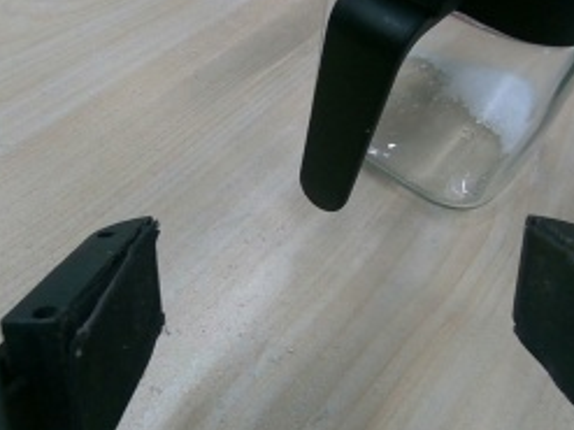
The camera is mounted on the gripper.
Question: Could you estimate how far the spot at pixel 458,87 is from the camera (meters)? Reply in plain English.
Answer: In camera coordinates, the spot at pixel 458,87 has a depth of 0.154 m.

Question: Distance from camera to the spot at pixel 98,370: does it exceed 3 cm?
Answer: Yes.

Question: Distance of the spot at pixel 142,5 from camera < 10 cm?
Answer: No.

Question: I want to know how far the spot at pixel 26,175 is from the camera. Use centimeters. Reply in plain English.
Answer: Along the camera's viewing axis, the spot at pixel 26,175 is 16.4 cm out.

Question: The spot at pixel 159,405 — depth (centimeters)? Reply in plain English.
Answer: The range from the camera to the spot at pixel 159,405 is 12.7 cm.

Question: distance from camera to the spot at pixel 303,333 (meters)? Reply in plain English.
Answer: The z-distance from the camera to the spot at pixel 303,333 is 0.140 m.

